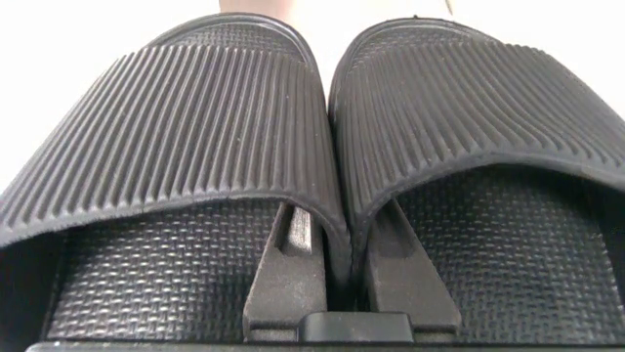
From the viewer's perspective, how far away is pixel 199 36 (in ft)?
0.50

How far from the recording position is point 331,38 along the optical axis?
0.41m

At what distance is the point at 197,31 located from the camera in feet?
0.51
